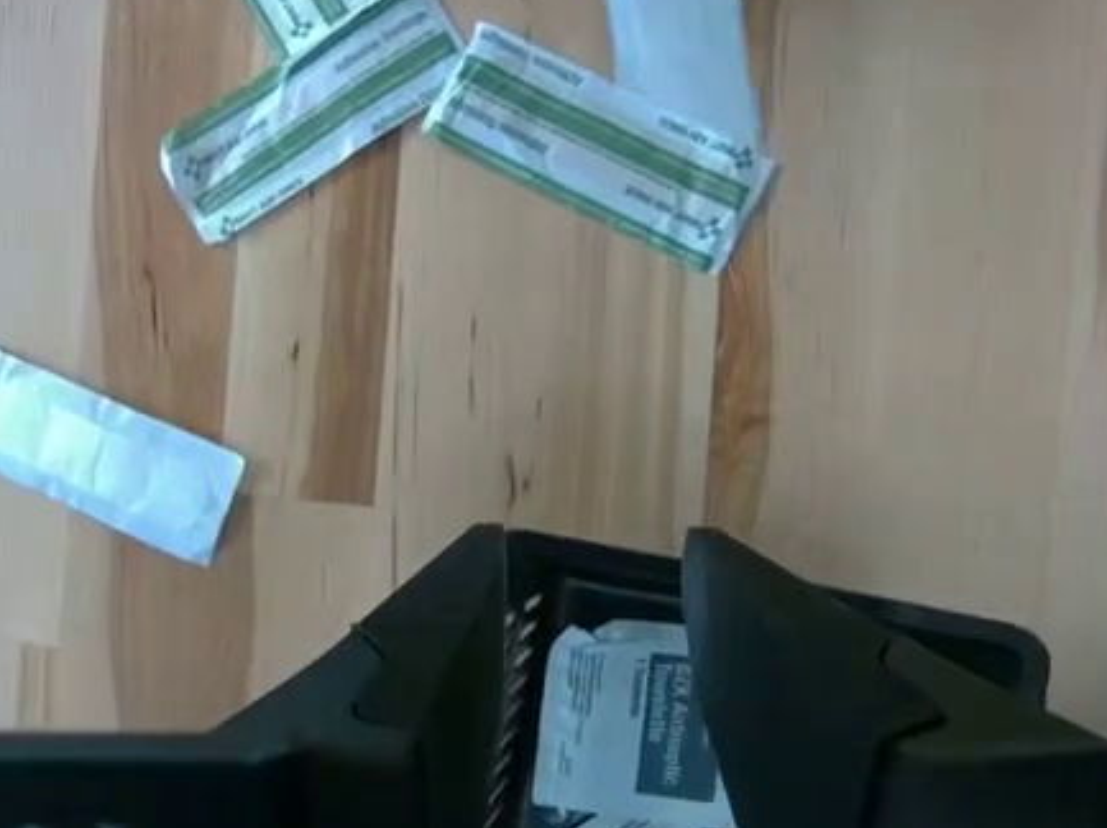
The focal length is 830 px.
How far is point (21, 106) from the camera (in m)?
0.235
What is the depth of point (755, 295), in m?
0.218
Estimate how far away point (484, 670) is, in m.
0.083
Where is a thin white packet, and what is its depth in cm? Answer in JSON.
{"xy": [118, 463], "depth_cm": 23.1}
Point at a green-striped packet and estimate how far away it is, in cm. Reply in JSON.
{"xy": [617, 157], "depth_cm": 22.0}
